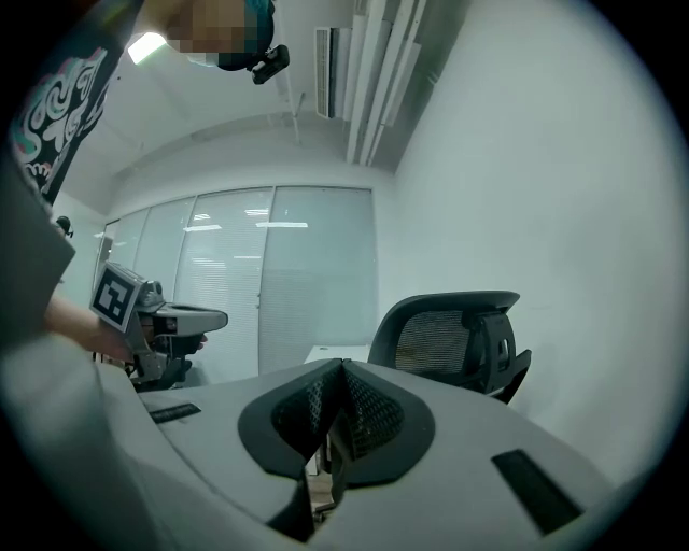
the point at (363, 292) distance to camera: 1.46 meters
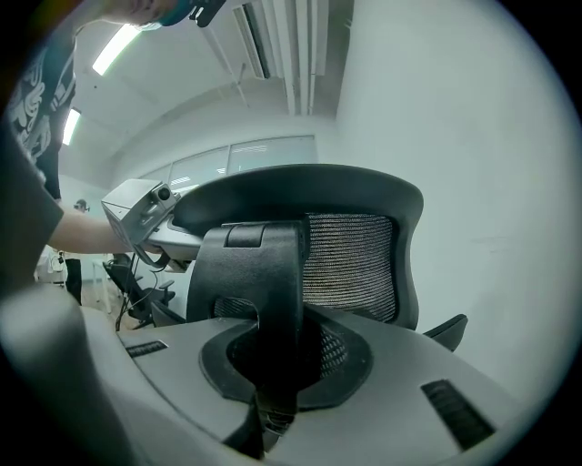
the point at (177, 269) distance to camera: 0.20 meters
